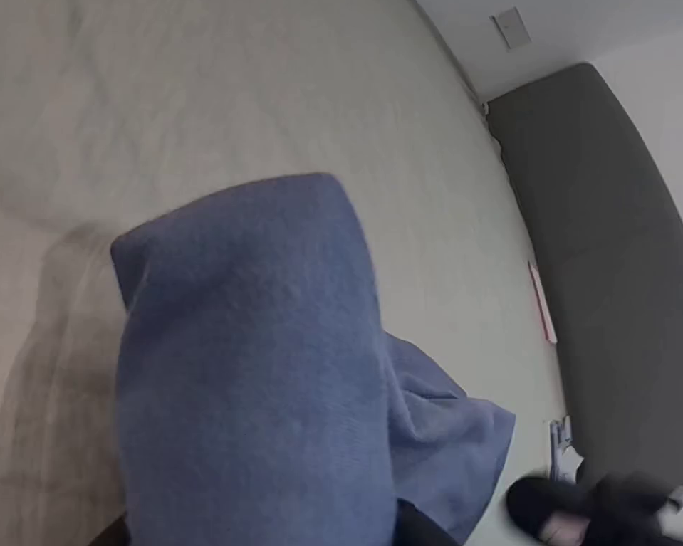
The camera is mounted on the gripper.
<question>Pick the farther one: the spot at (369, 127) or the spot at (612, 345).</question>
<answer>The spot at (612, 345).</answer>
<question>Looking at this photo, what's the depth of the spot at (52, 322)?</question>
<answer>0.082 m.</answer>
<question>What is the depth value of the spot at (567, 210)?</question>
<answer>1.186 m.</answer>
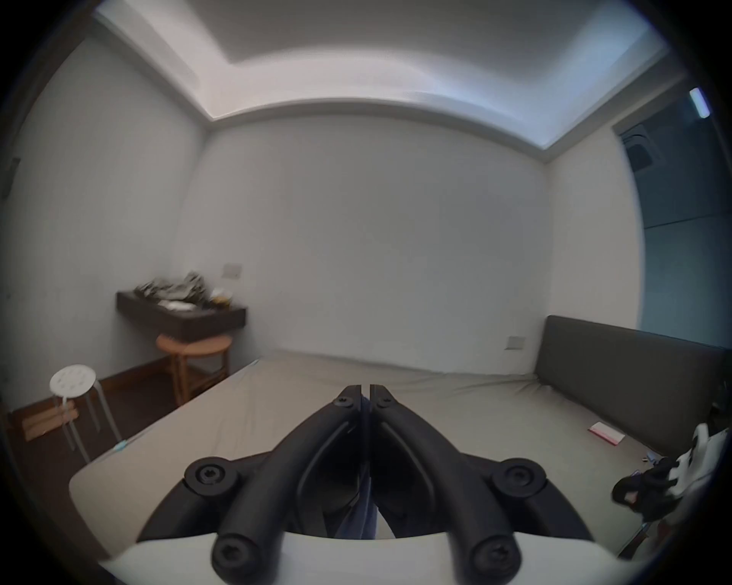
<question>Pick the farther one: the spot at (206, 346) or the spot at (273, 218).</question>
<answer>The spot at (273, 218).</answer>
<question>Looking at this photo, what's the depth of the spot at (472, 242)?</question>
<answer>1.361 m.</answer>
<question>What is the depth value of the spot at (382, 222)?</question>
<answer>1.383 m.</answer>
